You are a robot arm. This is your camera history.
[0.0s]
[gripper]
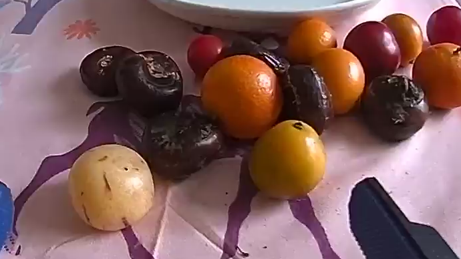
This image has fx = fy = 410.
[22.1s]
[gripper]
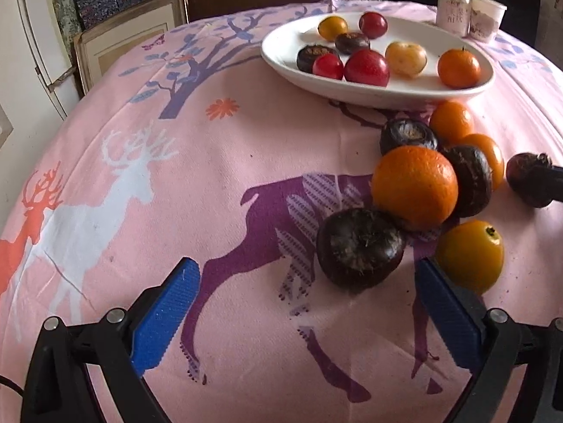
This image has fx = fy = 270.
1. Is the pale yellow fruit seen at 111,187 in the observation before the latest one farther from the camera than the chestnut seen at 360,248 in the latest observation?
yes
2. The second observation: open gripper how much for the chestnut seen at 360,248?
about 4.0 centimeters
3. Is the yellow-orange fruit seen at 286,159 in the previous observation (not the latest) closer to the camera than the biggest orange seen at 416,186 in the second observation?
no
